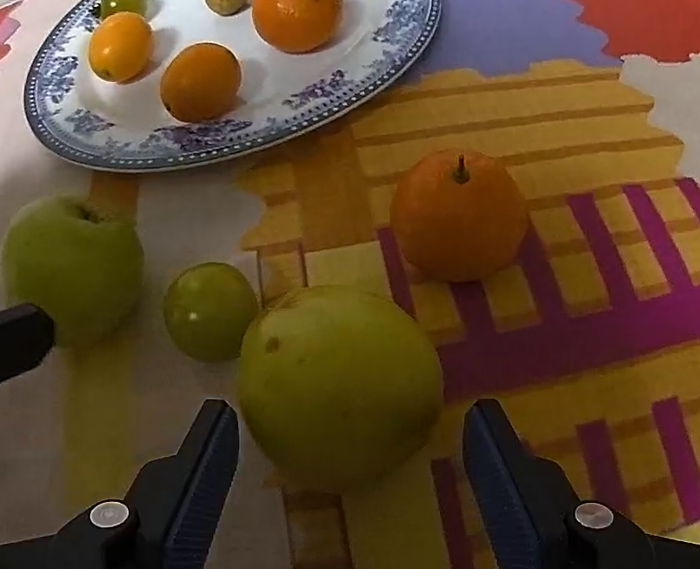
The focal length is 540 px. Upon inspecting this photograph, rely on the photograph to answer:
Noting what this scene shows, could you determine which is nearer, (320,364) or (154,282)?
(320,364)

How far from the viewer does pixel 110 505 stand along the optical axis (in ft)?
0.25

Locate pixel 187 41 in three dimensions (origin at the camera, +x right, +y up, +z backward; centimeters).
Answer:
(-8.4, 12.5, -24.8)

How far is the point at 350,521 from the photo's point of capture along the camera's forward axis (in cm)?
13.6

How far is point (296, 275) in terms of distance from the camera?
17.5cm

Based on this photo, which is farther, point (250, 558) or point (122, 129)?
point (122, 129)

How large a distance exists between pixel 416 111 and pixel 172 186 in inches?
3.99

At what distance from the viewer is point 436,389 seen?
0.12 m

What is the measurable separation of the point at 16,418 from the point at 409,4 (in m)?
0.24

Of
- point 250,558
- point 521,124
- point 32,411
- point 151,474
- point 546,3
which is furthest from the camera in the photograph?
point 546,3

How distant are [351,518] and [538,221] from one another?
0.11 m

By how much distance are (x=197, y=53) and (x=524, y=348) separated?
166mm

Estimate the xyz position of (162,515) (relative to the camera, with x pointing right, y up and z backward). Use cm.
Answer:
(-3.1, -3.8, -7.9)

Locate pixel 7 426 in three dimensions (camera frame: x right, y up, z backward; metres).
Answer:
(-0.121, -0.051, -0.157)

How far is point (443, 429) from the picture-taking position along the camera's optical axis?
14.6 centimetres

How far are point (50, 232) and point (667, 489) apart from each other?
195 millimetres

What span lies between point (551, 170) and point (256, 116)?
0.380ft

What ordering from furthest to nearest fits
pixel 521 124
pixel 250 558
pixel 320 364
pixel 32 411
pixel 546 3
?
pixel 546 3
pixel 521 124
pixel 32 411
pixel 250 558
pixel 320 364

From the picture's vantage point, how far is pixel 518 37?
227 mm

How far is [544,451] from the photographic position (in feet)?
0.46

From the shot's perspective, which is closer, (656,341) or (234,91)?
(656,341)

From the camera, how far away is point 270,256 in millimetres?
180

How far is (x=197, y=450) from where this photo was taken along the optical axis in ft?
0.32
